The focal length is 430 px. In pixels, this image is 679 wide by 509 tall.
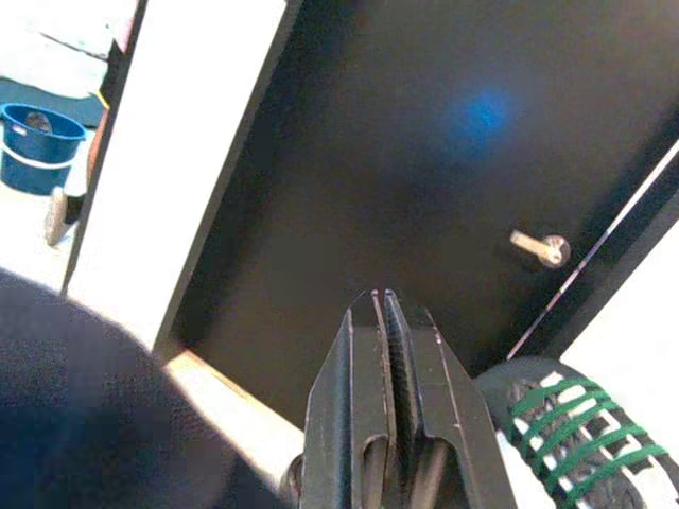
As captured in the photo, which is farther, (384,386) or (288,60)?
(288,60)

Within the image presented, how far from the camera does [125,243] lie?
103.4 centimetres

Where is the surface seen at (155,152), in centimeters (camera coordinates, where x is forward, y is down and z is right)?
(96.7, -22.0, -41.7)

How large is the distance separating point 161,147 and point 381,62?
517 mm

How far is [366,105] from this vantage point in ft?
2.930

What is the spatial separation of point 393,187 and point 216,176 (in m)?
0.382

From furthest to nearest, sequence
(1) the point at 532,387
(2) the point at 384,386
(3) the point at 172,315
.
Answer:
1. (3) the point at 172,315
2. (1) the point at 532,387
3. (2) the point at 384,386

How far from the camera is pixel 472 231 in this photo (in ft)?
2.896

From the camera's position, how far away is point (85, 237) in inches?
42.27

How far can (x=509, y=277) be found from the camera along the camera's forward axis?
879 mm

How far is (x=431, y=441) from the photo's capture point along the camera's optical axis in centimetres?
6.6

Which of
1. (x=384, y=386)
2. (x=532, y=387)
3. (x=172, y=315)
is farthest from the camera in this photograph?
(x=172, y=315)

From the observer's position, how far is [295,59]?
89.4 centimetres

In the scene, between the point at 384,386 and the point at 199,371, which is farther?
the point at 199,371

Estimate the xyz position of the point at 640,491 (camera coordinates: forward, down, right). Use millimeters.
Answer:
(543, 307, 381)

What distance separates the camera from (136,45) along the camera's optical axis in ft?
3.111

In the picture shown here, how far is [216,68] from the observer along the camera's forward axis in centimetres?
88.8

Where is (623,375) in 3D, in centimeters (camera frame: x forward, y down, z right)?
(74.7, 22.2, 49.8)

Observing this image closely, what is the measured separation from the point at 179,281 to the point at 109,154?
34.2cm

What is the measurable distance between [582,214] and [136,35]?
1.027 m

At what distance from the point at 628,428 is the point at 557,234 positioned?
372 millimetres
